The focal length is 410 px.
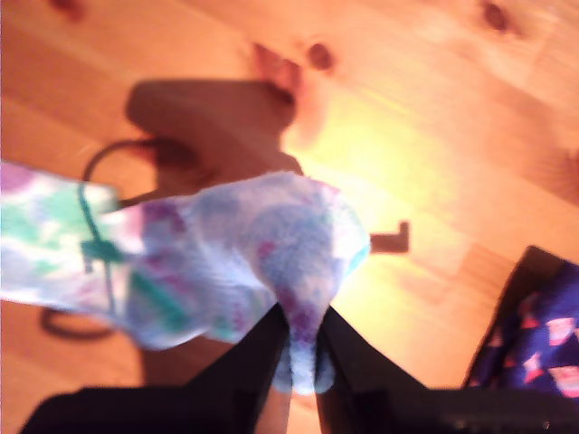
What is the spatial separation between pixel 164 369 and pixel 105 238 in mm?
88

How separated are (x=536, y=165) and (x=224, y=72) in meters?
0.19

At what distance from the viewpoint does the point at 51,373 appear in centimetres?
25.3

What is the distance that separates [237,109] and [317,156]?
0.180ft

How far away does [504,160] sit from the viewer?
24.8cm

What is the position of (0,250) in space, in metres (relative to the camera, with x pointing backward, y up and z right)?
(-0.235, -0.019, -0.168)

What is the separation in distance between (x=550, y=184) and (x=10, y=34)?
329 mm

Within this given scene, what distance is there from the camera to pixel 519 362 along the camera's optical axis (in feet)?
0.77

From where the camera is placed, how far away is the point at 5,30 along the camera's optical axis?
0.24 metres

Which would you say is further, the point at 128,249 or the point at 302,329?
the point at 128,249

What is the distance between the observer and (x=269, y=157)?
24.5 centimetres

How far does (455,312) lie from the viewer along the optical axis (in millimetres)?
254

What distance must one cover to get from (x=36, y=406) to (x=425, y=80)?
308 mm

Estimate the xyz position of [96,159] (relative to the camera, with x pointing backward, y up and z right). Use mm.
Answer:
(-243, 34, -116)

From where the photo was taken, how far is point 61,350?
252mm

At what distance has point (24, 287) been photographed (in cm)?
23.9

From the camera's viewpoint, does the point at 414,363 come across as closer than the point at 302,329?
No

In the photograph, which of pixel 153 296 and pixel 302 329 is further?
pixel 153 296

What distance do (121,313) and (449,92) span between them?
0.23 meters

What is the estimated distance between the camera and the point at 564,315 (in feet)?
0.76

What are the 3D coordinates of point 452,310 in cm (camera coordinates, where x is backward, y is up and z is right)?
(-25.4, -5.8, 9.7)
